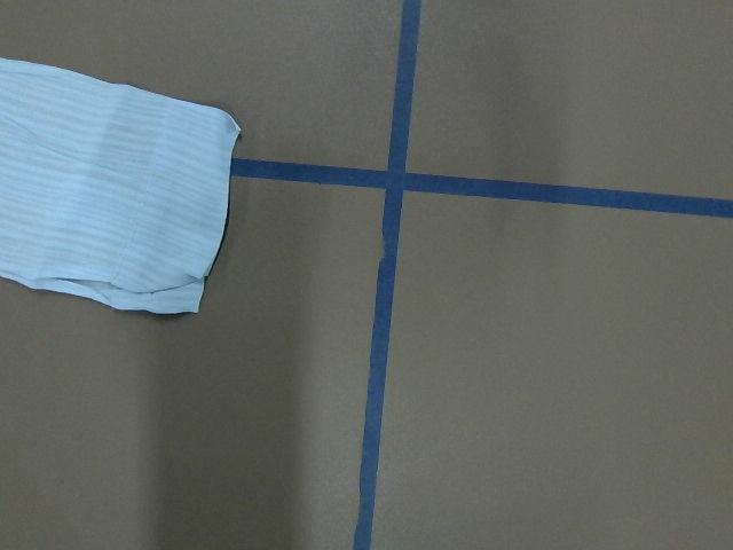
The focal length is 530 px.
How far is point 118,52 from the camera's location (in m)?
0.301

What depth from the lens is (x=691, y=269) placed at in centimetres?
30.6

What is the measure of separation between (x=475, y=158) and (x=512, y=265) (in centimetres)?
6.5

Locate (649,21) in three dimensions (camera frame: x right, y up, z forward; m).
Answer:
(0.159, 0.143, 0.298)

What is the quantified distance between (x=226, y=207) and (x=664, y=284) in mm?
256

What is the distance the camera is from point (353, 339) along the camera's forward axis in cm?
30.8

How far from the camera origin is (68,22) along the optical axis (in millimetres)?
300

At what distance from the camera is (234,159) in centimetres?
30.5

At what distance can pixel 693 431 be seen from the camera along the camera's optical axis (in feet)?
1.021

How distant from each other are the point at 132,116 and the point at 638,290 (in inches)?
12.07

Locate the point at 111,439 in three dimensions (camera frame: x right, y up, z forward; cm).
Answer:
(-15.1, -9.8, 31.2)

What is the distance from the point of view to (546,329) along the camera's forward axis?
1.010ft

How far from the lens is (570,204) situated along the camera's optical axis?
30.4 centimetres

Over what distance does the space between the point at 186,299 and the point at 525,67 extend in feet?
0.768

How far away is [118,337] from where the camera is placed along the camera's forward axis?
0.309 m

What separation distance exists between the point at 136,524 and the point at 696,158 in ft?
1.282

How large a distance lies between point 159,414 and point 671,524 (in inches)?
12.22

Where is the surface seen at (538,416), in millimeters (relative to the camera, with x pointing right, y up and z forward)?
(100, -84, 311)
